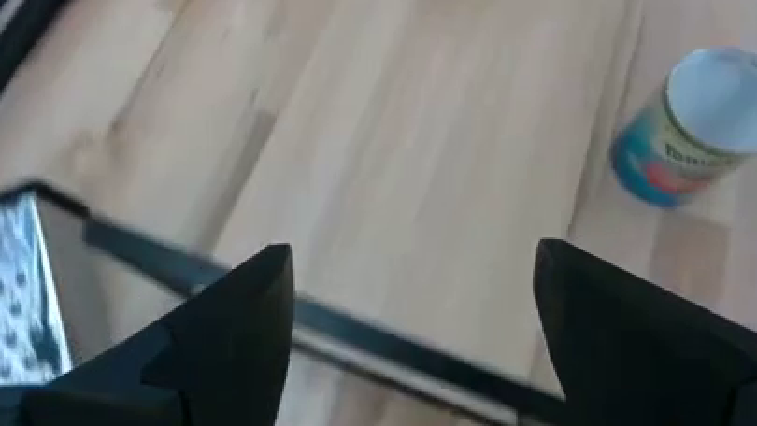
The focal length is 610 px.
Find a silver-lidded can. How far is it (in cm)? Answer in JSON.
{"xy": [714, 118], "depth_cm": 33.0}
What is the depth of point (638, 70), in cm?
45.6
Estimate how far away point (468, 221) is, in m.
0.372
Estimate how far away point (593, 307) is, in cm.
8.4
